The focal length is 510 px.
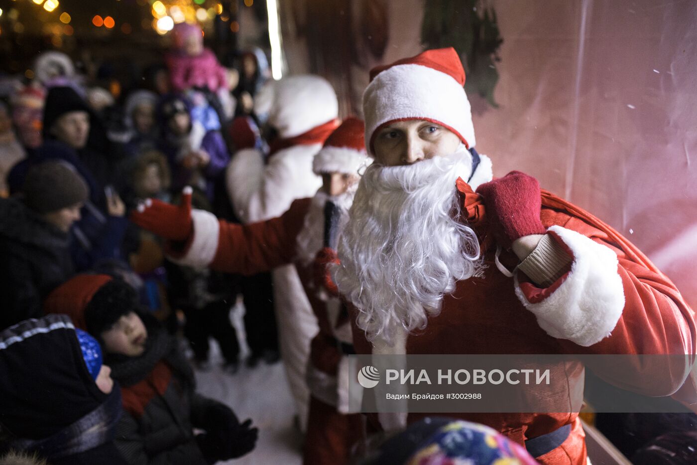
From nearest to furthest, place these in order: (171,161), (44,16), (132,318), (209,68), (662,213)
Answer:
(662,213) → (132,318) → (44,16) → (171,161) → (209,68)

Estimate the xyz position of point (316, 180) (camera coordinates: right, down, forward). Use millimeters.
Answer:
(-145, -238, 2355)

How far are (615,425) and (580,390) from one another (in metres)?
0.19

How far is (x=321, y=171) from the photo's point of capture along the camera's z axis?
65.8 inches

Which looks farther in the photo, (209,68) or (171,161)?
(209,68)

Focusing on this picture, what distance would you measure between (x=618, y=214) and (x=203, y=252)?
3.76 ft

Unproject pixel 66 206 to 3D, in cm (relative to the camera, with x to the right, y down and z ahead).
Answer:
(-103, -9, 188)

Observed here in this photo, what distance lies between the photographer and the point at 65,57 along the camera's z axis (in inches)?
188

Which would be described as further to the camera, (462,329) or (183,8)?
(183,8)

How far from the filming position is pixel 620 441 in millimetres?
1058

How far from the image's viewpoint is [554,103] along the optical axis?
41.0 inches

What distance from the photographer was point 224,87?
400cm

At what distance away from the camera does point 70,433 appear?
1.09 meters

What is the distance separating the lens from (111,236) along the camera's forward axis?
2480mm

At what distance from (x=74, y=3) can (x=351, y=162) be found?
2044mm

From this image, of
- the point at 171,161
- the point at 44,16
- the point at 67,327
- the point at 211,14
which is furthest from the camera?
the point at 211,14

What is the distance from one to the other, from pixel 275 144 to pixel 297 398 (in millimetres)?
1196

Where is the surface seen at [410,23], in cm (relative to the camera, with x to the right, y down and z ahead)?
(16, -55, 134)

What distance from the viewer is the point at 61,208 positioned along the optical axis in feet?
6.12

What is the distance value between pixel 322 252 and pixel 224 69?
3122 mm

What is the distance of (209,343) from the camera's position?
9.91 feet

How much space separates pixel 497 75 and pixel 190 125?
240cm

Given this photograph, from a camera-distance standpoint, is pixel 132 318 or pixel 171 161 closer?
pixel 132 318
